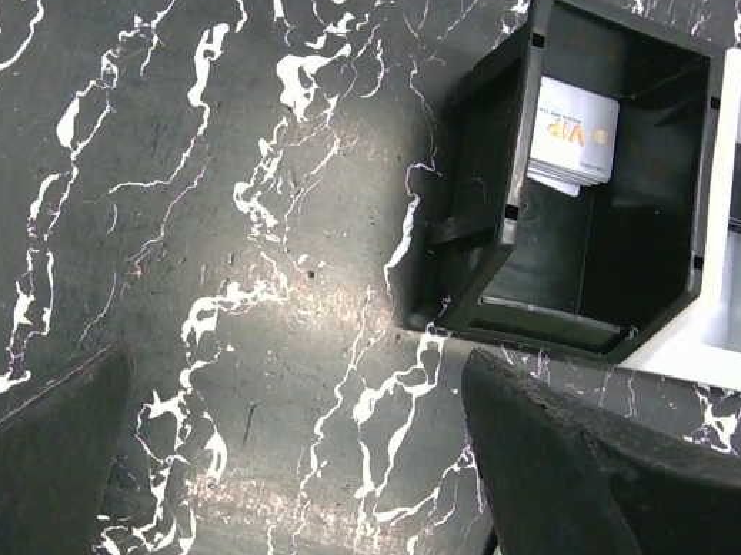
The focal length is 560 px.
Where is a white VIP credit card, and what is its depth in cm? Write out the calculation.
Pixel: (576, 119)
Edges: (568, 178), (582, 90)
Size in pixels = √((582 - 568)² + (178 - 90)²) = 89 px
Physical size ≈ 5.7 cm
Depth = focal length · physical size / size in pixels = 560 · 5.7 / 89 = 35.9 cm
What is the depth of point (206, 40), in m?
0.318
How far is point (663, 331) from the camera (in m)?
0.306
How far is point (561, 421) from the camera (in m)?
0.093
